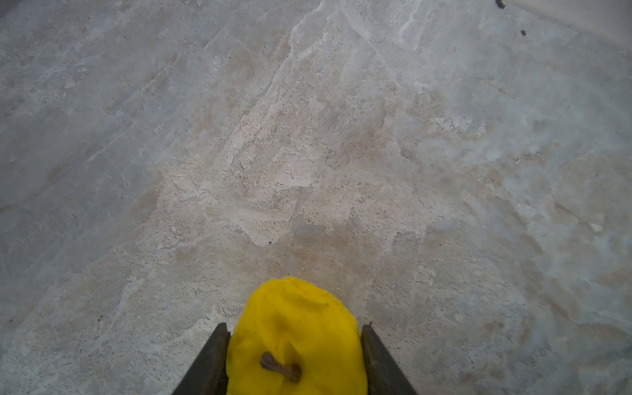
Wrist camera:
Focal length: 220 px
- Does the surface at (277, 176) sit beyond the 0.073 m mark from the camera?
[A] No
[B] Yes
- [B] Yes
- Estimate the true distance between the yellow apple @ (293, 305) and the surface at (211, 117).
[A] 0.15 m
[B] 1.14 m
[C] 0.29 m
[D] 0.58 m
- [A] 0.15 m
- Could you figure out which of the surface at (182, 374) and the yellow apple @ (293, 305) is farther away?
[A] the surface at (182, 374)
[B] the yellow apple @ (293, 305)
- [A] the surface at (182, 374)
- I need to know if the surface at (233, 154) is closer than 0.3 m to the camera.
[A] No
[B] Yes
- [B] Yes
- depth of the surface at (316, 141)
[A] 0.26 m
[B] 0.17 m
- [B] 0.17 m
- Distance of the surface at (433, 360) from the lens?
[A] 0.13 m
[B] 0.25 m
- [A] 0.13 m
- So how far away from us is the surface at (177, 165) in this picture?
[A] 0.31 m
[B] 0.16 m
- [B] 0.16 m
